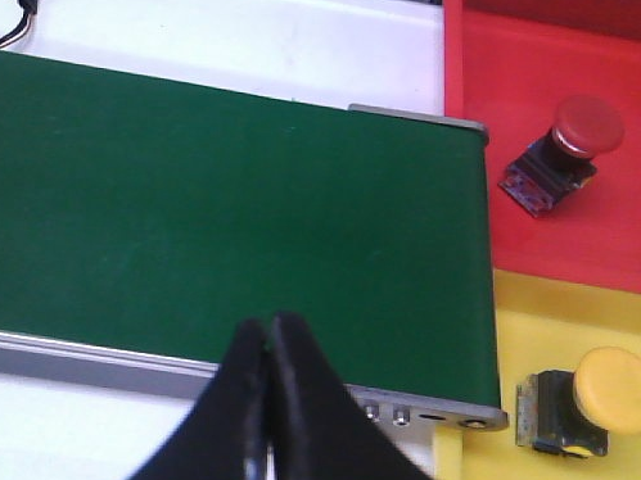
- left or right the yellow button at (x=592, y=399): right
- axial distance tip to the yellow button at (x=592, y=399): 5.1 inches
